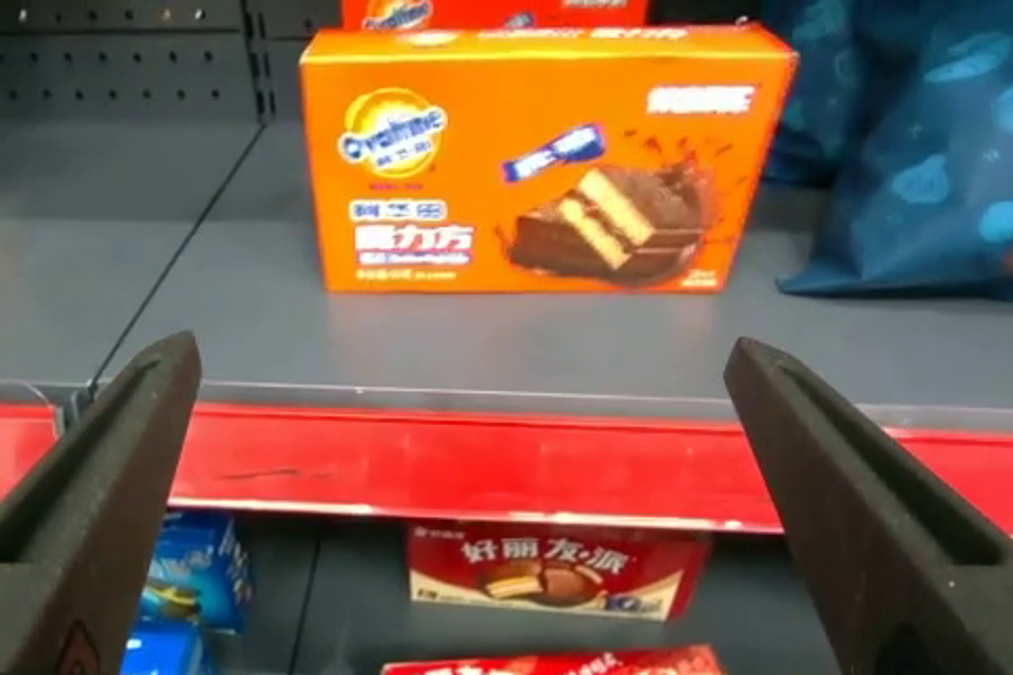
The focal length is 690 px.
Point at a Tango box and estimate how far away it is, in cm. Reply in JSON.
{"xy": [532, 566], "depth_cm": 61.9}
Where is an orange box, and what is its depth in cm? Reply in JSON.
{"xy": [536, 156], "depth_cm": 27.4}
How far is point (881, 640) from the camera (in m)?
0.081
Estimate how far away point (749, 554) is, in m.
0.695
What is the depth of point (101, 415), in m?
0.097
